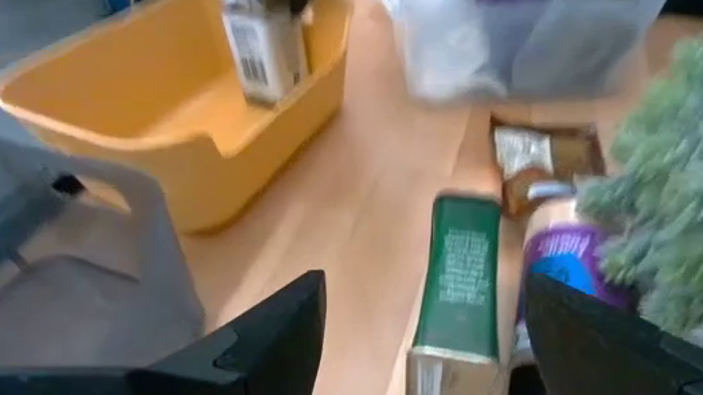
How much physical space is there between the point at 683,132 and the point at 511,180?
0.386 ft

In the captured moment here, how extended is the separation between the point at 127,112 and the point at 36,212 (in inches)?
3.65

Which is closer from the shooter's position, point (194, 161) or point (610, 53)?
point (194, 161)

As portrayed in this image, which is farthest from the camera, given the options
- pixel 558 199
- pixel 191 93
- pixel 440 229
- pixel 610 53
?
pixel 191 93

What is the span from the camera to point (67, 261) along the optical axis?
0.857ft

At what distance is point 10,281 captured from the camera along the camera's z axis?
0.831ft

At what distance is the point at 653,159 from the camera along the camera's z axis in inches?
5.79

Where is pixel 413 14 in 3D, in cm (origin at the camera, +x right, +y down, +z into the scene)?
(4.6, -13.6, 32.7)

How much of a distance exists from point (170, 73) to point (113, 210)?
12.6 centimetres

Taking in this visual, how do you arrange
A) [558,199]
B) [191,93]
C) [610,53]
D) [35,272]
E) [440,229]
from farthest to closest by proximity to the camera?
1. [191,93]
2. [610,53]
3. [35,272]
4. [558,199]
5. [440,229]

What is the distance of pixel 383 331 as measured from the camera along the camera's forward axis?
215 mm

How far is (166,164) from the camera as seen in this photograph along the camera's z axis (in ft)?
0.72

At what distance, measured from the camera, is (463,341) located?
14.5 cm

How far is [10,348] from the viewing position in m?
0.22

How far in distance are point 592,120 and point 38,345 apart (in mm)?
387

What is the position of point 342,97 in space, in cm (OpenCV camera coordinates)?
(-0.7, -7.8, 34.6)

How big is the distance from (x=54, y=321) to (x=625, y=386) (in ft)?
0.87

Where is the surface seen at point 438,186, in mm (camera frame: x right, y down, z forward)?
(59, -7, 288)

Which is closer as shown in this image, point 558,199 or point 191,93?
point 558,199

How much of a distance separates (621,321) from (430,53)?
29.7cm

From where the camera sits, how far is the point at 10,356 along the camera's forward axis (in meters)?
0.22

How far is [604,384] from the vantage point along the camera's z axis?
0.227 feet

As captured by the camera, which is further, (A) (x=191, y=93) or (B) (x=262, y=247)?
(A) (x=191, y=93)
